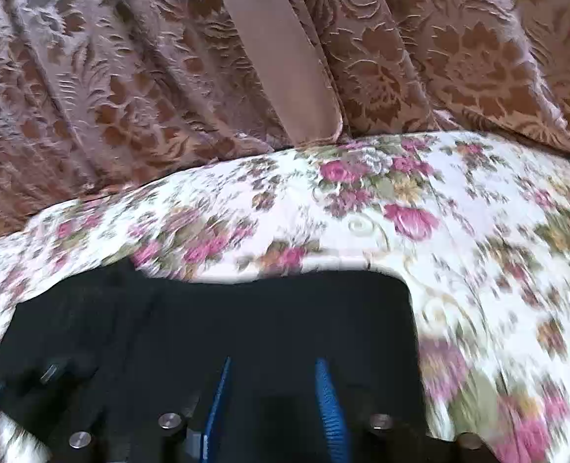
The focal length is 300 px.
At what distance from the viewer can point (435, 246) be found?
29.3 centimetres

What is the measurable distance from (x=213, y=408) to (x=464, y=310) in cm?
23.5

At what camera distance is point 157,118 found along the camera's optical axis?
513 millimetres

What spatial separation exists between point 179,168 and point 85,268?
0.968ft

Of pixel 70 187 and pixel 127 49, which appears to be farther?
pixel 70 187

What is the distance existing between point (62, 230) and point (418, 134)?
778 millimetres

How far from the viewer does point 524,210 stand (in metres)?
0.294

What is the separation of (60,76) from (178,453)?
0.651m

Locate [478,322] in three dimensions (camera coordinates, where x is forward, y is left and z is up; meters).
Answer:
(0.214, -0.168, -0.070)

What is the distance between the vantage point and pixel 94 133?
509mm

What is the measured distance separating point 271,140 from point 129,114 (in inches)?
11.04

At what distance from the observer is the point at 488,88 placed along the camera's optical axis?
0.372 meters

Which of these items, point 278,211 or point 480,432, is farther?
point 278,211

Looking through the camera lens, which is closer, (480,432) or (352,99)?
(480,432)

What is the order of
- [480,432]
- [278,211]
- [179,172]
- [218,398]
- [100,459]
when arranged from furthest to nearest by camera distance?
[179,172], [278,211], [480,432], [218,398], [100,459]

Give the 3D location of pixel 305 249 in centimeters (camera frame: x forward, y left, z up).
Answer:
(32.6, -2.2, -2.0)

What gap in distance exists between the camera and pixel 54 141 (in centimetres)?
52.8

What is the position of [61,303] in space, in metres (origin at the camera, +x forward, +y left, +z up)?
(0.328, 0.310, -0.087)

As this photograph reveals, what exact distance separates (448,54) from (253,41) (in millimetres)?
306

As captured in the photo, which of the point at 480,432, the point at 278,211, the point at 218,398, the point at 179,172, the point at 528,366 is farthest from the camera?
the point at 179,172

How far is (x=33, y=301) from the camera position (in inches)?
14.23

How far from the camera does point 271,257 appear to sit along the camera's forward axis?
329 millimetres

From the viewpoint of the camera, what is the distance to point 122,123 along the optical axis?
1.670ft
